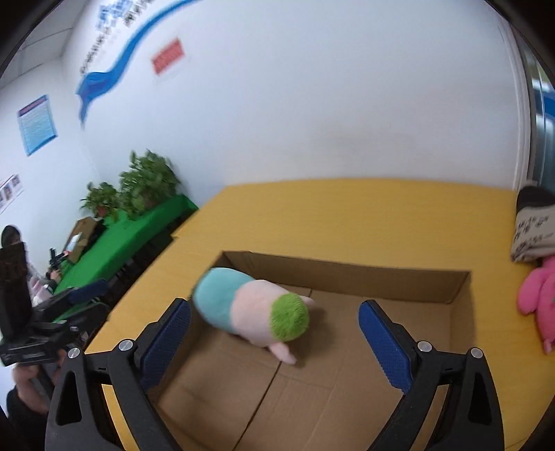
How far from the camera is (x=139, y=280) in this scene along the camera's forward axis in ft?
1.811

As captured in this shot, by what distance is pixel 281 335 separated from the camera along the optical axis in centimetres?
22.9

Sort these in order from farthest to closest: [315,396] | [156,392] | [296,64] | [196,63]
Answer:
1. [196,63]
2. [296,64]
3. [156,392]
4. [315,396]

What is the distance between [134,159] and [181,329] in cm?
129.4

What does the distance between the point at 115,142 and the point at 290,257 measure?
161.9cm

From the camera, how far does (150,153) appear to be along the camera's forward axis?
3.380 feet

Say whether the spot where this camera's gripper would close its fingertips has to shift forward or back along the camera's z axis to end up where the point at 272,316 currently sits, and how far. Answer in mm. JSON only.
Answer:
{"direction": "forward", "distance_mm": 109}

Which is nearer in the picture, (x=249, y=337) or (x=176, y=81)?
(x=249, y=337)

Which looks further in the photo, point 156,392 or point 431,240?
point 431,240

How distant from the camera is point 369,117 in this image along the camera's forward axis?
549 mm

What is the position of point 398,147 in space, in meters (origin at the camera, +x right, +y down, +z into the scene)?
(0.406, -0.303, 0.568)

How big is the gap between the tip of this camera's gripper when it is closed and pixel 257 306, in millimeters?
132

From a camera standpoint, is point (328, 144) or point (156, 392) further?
point (328, 144)

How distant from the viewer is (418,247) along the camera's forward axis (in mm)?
375

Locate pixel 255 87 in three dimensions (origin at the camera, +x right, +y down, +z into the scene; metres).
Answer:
(-0.071, -0.545, 0.622)

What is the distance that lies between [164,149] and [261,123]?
62.0 cm

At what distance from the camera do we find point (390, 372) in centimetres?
6.7

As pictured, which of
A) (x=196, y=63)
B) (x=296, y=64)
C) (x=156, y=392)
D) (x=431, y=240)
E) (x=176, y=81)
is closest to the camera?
(x=156, y=392)

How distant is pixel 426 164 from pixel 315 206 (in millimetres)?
429

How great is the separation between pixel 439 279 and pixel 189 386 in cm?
42.4

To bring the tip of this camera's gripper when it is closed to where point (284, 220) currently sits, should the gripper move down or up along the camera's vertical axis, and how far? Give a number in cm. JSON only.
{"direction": "up", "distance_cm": 9.0}

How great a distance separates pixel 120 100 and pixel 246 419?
1596mm

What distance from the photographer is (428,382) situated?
0.044m

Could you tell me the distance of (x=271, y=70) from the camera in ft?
1.835

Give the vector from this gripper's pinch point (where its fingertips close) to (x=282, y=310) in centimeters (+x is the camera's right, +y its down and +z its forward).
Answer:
(0.8, 4.8, 11.2)

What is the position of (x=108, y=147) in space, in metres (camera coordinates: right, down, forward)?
(-1.331, -0.731, 1.199)

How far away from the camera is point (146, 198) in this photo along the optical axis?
38.43 inches
